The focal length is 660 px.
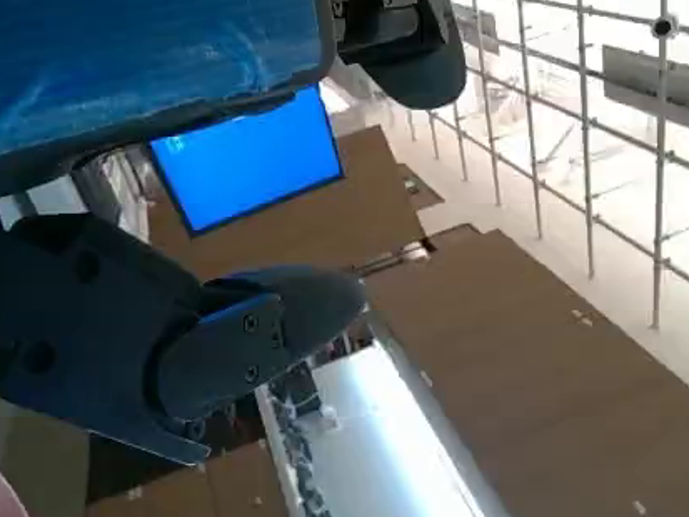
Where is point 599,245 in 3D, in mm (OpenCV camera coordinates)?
(1552, -76, 3990)

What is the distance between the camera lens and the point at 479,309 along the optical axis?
344.4 centimetres

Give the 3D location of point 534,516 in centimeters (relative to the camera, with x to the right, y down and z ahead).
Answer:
(69.5, 94.3, 238.5)

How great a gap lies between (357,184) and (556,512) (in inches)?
86.70

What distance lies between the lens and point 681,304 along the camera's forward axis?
3478 millimetres

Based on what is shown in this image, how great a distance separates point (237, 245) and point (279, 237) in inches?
9.85

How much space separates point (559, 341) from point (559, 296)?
1.146 feet

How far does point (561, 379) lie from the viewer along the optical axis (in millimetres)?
2915

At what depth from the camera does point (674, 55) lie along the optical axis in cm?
309.3

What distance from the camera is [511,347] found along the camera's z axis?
124.12 inches

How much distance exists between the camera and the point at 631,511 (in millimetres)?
2321

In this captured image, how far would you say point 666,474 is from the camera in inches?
95.05

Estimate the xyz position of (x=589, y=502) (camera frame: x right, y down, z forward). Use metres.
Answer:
(0.893, 0.892, 2.378)

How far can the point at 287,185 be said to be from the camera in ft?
4.830

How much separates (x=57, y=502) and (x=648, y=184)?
325.9cm

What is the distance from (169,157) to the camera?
1375mm

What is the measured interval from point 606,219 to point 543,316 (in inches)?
40.50
